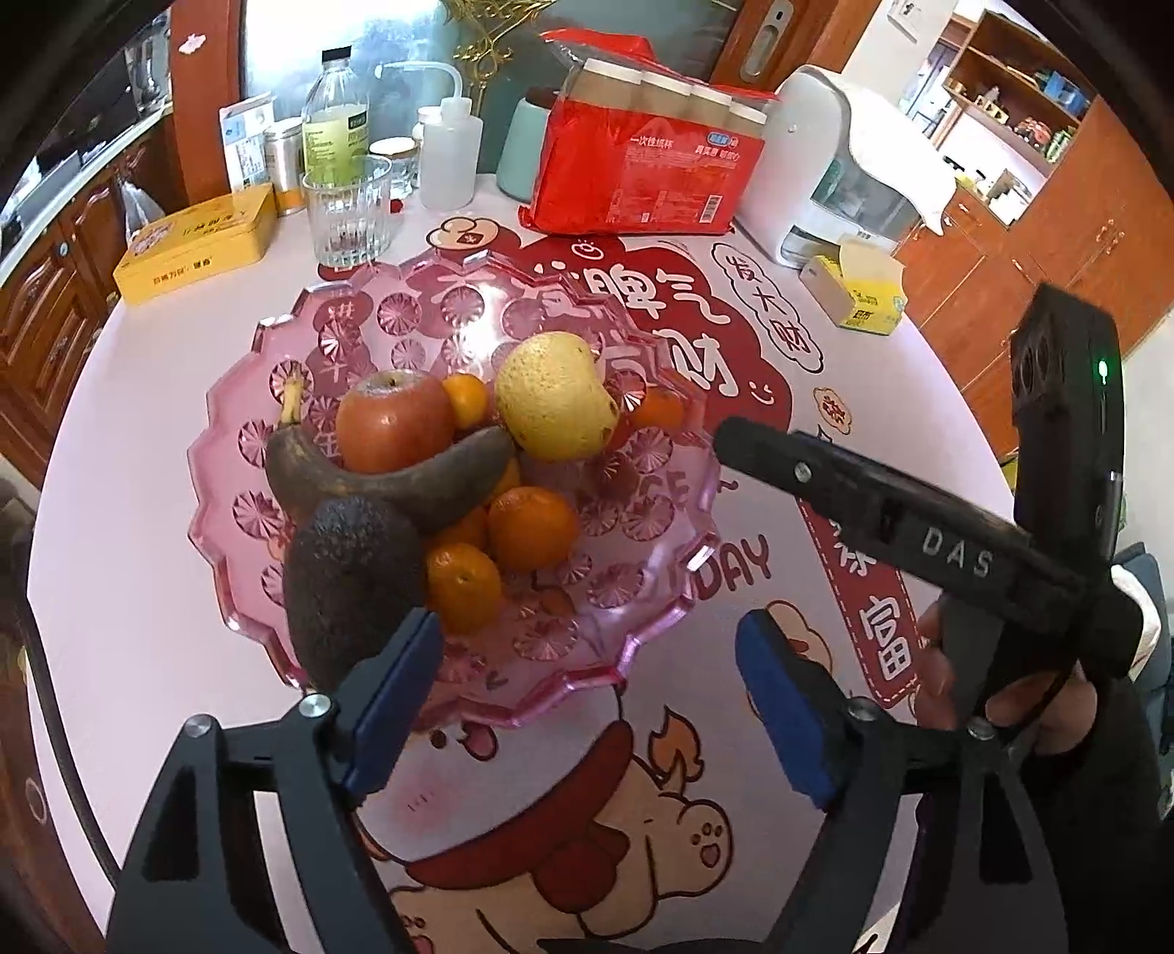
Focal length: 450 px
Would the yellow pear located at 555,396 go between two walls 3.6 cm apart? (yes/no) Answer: no
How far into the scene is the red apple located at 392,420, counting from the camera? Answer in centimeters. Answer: 21
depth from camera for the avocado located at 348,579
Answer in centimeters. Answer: 13
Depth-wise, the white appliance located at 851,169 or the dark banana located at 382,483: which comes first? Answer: dark banana
